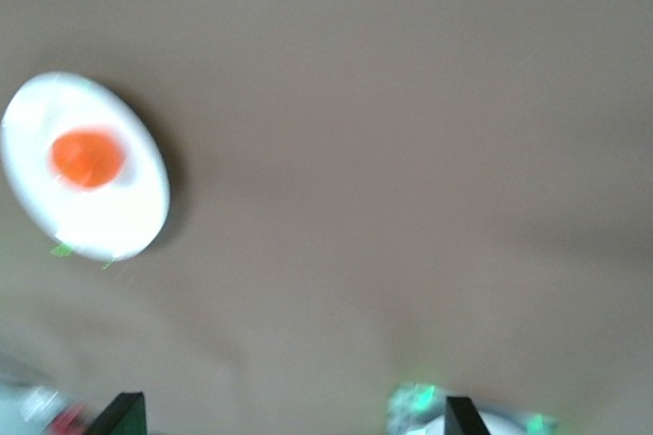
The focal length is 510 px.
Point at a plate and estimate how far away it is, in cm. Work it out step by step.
Pixel: (125, 228)
Endpoints: (13, 95), (154, 237)
Size in the image = √((154 - 13)² + (237 - 95)²) = 200 px
True size ≈ 23.0 cm
Depth = focal length · true size / size in the image = 510 · 23.0 / 200 = 58.6 cm
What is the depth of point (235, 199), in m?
0.590
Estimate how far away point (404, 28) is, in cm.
44.4
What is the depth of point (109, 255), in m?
0.665
